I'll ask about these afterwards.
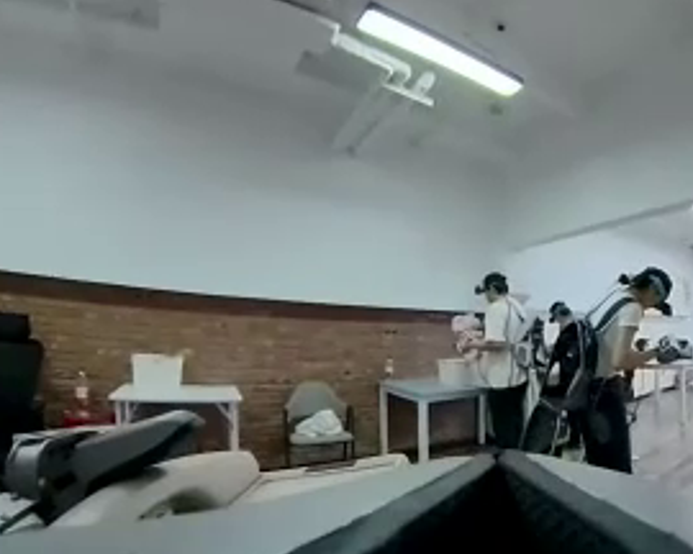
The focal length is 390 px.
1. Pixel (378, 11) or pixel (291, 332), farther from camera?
pixel (291, 332)
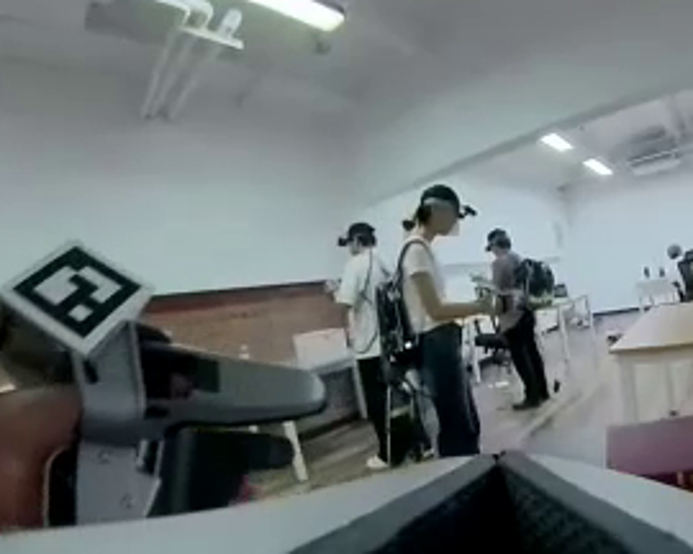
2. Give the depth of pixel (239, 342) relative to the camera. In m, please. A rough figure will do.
3.4 m
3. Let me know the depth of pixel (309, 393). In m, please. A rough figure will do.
0.2 m
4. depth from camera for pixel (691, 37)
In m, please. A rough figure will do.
1.4 m
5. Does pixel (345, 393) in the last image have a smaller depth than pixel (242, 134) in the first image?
no
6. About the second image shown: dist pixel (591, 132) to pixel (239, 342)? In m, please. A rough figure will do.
5.1 m
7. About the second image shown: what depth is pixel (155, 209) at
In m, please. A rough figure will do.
3.1 m
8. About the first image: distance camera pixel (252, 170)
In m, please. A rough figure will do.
3.3 m
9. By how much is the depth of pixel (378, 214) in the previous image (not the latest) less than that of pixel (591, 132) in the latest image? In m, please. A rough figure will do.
0.8 m
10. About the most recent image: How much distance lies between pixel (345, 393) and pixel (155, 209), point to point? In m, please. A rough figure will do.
2.3 m
